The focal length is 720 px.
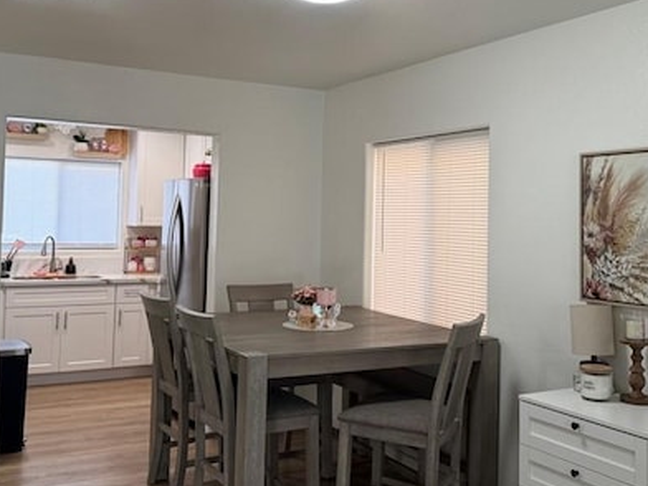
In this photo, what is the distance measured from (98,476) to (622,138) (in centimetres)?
333

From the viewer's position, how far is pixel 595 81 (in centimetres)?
322

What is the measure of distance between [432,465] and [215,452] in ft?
6.62

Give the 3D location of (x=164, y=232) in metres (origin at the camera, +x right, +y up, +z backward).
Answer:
(-1.40, 0.10, -6.28)

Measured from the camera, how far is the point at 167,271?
6139mm

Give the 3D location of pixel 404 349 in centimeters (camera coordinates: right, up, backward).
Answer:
(39, -51, -352)

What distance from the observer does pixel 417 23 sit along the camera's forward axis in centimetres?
343

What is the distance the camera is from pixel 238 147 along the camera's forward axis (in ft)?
16.7

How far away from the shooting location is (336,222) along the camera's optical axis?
17.2 ft

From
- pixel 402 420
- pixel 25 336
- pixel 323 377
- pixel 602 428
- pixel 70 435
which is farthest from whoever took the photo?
pixel 25 336

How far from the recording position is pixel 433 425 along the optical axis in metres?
3.25

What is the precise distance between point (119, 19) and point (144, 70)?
4.04 feet

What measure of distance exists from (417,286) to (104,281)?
3.16m

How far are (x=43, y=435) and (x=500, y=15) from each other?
397cm

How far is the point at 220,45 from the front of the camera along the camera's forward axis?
3957mm

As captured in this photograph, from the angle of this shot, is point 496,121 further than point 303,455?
No

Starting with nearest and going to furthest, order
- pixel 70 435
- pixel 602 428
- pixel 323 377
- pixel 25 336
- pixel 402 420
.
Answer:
pixel 602 428
pixel 402 420
pixel 323 377
pixel 70 435
pixel 25 336

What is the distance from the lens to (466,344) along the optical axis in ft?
10.7

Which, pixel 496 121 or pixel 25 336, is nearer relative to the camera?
pixel 496 121

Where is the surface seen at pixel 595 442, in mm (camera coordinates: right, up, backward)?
(1010, -735, -2749)

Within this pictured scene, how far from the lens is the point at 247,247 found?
203 inches

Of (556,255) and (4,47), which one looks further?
(4,47)

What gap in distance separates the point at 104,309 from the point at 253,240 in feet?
6.64
